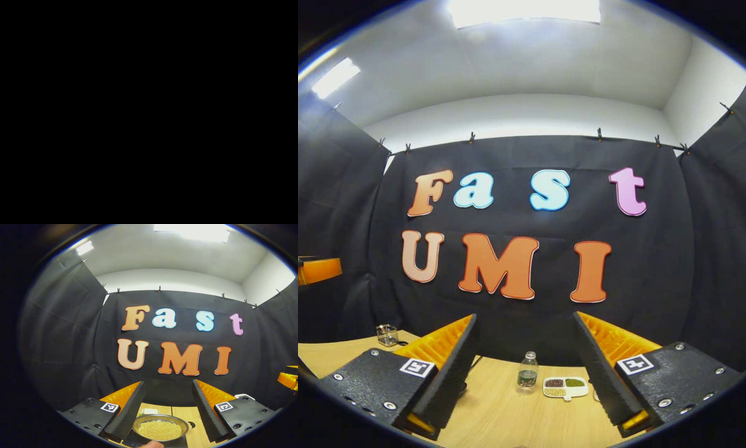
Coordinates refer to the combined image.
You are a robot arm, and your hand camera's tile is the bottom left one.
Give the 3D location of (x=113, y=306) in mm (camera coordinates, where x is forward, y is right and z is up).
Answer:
(1103, -439, 383)

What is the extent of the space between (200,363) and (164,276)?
2334 millimetres

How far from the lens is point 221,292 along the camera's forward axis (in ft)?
5.450

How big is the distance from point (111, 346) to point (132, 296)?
27.33 inches

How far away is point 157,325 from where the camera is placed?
93.1 centimetres

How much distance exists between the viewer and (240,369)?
62.2cm

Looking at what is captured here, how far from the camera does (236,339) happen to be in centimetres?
71.1

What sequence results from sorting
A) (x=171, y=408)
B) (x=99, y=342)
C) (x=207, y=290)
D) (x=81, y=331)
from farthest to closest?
(x=207, y=290) > (x=99, y=342) > (x=81, y=331) > (x=171, y=408)

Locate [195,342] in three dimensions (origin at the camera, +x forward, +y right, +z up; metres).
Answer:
(0.805, 0.392, -0.065)

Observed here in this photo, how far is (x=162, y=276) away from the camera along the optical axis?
2068 mm

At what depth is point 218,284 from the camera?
5.660 ft

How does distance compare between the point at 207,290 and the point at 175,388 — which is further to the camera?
the point at 207,290

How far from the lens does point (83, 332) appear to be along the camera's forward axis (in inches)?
31.02

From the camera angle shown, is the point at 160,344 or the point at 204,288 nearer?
the point at 160,344

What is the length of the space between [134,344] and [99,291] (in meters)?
0.858

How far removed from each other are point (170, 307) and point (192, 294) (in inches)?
13.28

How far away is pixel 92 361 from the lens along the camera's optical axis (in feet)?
2.861
